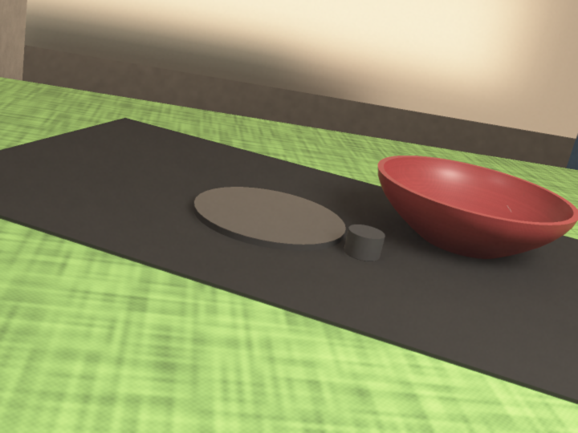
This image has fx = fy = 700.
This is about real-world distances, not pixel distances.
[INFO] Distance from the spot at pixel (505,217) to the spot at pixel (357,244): 14.4 cm
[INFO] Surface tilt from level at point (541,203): 61°
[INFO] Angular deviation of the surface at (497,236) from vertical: 36°
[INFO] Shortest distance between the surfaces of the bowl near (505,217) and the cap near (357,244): 2.4 cm
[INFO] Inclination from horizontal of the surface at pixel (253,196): 0°
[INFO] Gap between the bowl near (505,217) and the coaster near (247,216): 3.2 cm
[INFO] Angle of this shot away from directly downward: 71°
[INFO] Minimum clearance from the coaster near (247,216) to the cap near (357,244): 0.6 cm
